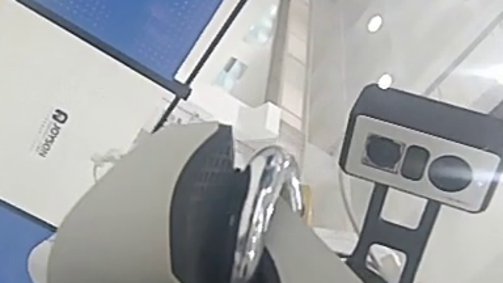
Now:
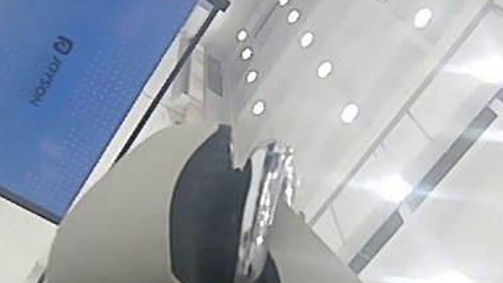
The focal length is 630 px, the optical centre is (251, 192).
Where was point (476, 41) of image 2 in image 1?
out of view
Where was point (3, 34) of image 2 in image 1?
out of view
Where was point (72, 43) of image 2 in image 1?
out of view
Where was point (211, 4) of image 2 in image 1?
out of view
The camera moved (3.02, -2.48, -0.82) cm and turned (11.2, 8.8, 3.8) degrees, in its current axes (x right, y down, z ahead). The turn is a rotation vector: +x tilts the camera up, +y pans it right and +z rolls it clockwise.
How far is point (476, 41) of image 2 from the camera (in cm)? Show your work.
Match in image 1: out of view, so can't triangulate
Depth by eye ≈ 562.3 cm
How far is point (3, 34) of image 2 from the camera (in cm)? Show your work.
Match in image 1: out of view, so can't triangulate
Depth by eye ≈ 299.7 cm
